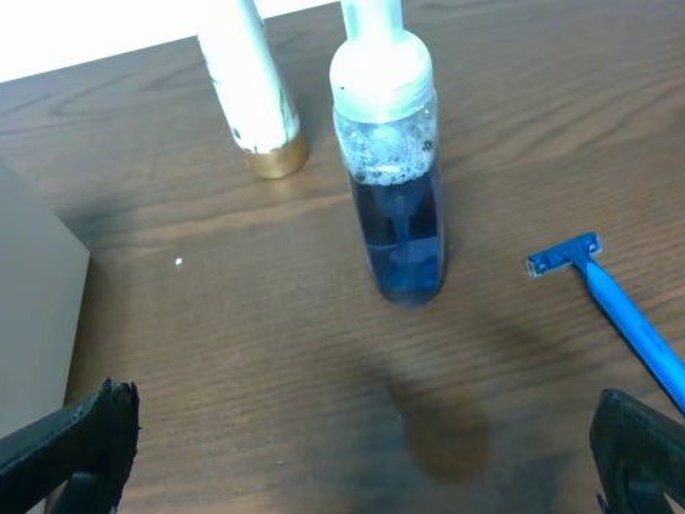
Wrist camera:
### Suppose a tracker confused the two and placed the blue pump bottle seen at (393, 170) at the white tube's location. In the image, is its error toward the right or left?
left

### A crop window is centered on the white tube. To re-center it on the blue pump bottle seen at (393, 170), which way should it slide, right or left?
right

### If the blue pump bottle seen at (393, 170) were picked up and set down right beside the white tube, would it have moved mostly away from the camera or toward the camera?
away from the camera

